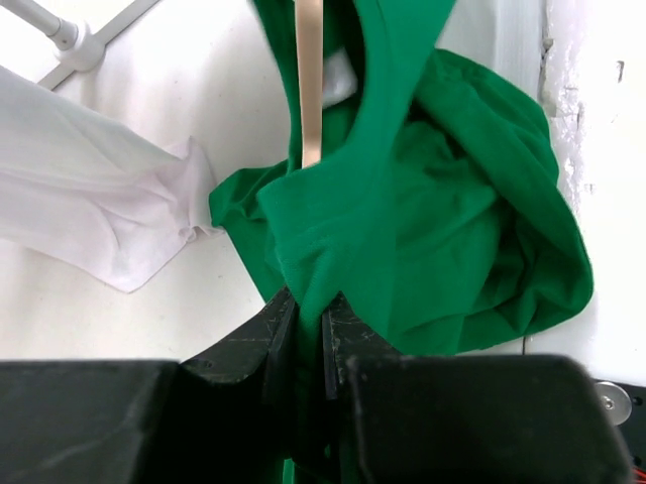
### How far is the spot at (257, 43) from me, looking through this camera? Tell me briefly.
Around 41.2 centimeters.

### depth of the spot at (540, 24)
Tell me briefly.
Roughly 32.6 centimeters.

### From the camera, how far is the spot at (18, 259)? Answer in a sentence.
The depth is 48.7 centimeters.

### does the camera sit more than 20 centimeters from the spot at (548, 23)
yes

